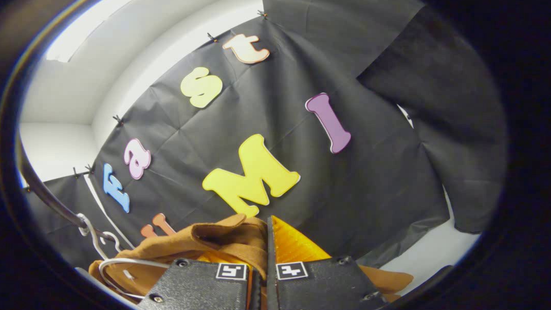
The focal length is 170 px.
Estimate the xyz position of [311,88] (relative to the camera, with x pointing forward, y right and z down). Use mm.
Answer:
(723, 177, -360)

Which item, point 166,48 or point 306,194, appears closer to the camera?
point 306,194

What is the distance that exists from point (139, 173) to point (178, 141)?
32.7 centimetres

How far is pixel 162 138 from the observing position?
684mm

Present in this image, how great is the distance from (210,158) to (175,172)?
8.14 inches

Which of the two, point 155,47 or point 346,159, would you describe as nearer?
point 346,159

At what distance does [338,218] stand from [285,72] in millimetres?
861

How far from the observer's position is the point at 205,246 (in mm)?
86

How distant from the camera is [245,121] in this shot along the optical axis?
0.71 meters

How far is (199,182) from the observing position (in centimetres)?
66.8

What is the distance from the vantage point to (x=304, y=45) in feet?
2.41

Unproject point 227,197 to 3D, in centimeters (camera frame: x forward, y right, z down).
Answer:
(66.5, -20.4, 20.7)

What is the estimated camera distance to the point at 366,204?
0.74m

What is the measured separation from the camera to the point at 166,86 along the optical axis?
0.71 m

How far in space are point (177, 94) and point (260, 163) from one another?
2.010ft

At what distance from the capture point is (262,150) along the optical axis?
2.277 ft
